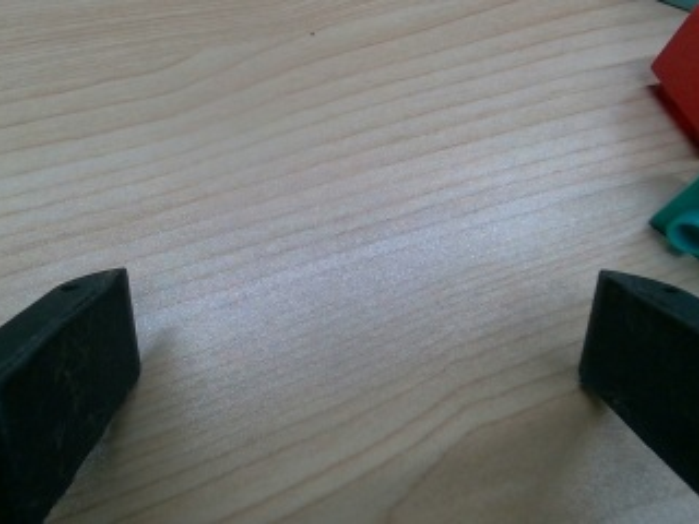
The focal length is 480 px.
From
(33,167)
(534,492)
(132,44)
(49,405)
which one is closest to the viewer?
(49,405)

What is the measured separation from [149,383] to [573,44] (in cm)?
15.1

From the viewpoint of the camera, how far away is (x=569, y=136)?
0.429 feet

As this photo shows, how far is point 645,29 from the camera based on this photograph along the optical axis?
153 millimetres

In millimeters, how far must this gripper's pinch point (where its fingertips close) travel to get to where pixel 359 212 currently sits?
20

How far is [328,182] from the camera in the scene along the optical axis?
11.9cm

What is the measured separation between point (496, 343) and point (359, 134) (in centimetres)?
6.3

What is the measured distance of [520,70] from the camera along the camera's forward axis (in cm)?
14.1

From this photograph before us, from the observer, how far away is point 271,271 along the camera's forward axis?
106mm

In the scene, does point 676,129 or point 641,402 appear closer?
point 641,402

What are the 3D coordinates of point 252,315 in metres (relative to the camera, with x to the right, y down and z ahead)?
(-0.021, 0.012, 0.101)

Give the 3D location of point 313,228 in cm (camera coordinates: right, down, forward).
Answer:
(-0.9, -0.8, 11.2)

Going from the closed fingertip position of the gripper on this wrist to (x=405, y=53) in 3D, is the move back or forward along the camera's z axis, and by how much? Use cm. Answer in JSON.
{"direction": "forward", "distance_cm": 2.8}

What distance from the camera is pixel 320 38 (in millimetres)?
143

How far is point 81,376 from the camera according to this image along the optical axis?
6.7 centimetres

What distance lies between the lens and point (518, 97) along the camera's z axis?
13.6cm

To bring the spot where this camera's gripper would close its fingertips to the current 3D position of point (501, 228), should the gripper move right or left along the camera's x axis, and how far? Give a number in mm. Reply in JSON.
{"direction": "right", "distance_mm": 35}

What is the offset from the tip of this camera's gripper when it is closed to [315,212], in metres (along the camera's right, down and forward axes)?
(-0.009, -0.019, 0.000)

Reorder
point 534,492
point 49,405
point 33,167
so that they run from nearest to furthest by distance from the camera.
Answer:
point 49,405
point 534,492
point 33,167

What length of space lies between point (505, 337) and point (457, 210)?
32 mm

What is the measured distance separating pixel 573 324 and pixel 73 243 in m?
0.114

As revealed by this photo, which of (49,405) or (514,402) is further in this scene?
(514,402)

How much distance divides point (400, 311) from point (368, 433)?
0.087 ft

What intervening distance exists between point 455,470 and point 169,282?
71 millimetres

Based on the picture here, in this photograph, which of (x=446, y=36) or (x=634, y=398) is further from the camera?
(x=446, y=36)

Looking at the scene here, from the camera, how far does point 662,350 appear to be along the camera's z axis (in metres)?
0.073

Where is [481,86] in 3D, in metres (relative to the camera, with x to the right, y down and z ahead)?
(0.037, -0.050, 0.137)
